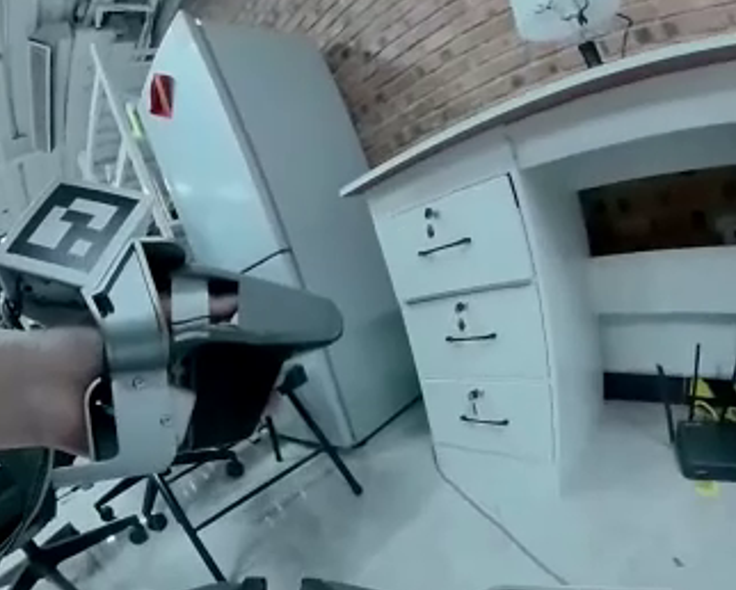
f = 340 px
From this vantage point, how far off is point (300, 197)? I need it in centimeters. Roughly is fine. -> around 107 centimeters
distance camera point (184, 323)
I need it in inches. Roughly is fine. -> around 6 inches
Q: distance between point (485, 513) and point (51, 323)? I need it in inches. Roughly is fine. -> around 33 inches
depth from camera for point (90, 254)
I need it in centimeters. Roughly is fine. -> around 13 centimeters
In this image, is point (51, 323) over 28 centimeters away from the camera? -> no
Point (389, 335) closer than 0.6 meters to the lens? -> no
